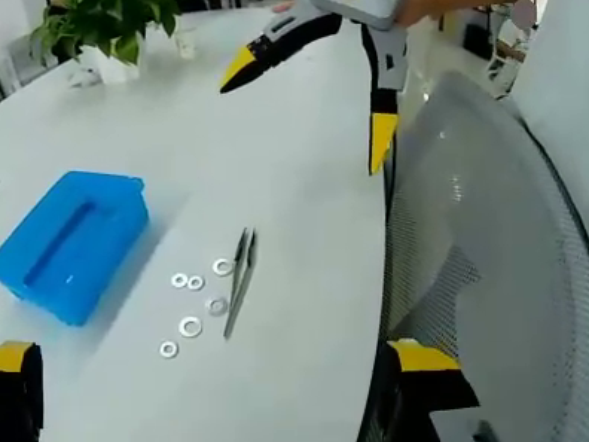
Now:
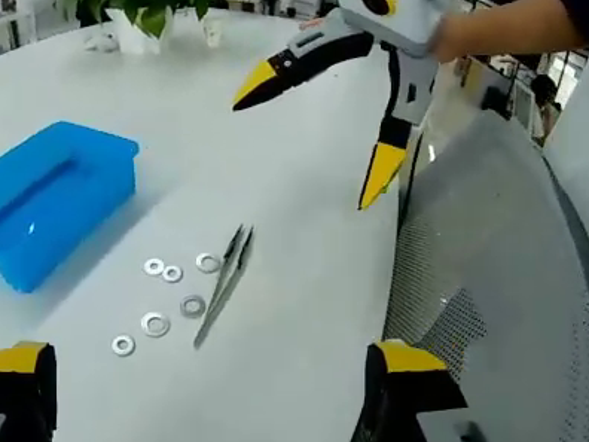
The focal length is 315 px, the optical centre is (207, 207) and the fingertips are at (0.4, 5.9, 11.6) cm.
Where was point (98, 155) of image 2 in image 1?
[110, 196]
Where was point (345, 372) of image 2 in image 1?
[355, 335]
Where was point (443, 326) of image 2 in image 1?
[441, 278]
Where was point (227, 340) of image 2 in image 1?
[251, 330]
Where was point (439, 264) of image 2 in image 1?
[430, 219]
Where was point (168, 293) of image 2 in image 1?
[196, 300]
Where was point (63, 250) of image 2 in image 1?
[101, 283]
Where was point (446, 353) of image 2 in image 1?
[443, 302]
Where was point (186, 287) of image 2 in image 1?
[209, 292]
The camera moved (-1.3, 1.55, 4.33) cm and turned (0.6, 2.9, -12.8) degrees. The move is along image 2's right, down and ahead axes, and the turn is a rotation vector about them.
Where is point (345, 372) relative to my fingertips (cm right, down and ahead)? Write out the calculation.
Match in image 1: (355, 335)
Lens distortion: too large to triangulate
Estimated depth: about 18.2 cm
Right of the camera: about 9.7 cm
Down from the camera: about 11.5 cm
From the fingertips = (right, down, depth) - fingertips = (9.7, 11.5, 18.2) - (0.4, 5.9, 11.6) = (9.3, 5.6, 6.6) cm
Would closing now pinch that exact spot? no
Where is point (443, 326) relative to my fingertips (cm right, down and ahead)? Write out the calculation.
Match in image 1: (441, 278)
Lens distortion: too large to triangulate
Estimated depth: about 19.2 cm
Right of the camera: about 19.7 cm
Down from the camera: about 9.9 cm
From the fingertips = (right, down, depth) - fingertips = (19.7, 9.9, 19.2) - (0.4, 5.9, 11.6) = (19.3, 4.0, 7.6) cm
Would closing now pinch that exact spot? no
